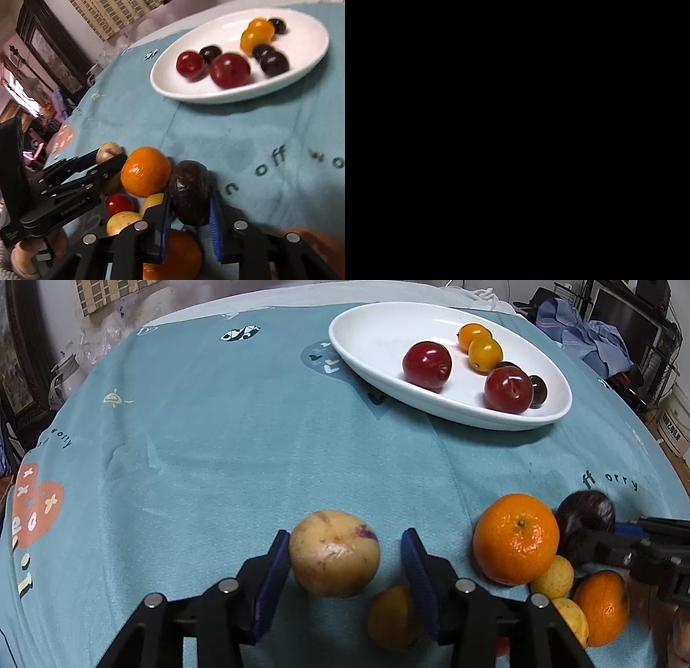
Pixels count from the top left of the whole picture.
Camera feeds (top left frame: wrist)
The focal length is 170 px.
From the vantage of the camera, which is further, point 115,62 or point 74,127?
point 115,62

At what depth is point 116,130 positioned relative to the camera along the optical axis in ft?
0.888

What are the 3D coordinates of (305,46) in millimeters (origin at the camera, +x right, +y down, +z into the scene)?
(158, -119, 143)

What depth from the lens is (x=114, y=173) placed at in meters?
0.180

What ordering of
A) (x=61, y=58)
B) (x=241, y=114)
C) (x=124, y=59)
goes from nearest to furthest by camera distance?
(x=241, y=114) < (x=124, y=59) < (x=61, y=58)

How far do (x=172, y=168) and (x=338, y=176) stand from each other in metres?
0.140

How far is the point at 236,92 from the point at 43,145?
157.98 inches

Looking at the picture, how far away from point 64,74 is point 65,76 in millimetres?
43

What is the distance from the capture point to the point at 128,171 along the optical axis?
142 millimetres

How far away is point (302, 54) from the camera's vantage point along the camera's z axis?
0.142 meters

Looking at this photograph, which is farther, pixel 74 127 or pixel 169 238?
pixel 74 127

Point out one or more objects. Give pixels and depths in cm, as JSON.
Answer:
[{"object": "dark purple fruit", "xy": [191, 193], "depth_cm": 9.9}]

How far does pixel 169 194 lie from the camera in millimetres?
109

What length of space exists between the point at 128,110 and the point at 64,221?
214 millimetres

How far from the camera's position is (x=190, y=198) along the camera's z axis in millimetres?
99

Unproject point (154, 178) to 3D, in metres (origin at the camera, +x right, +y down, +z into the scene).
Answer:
(-0.015, 0.031, 0.136)

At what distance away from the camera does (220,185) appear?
0.125 m

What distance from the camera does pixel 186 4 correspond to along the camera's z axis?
833 millimetres
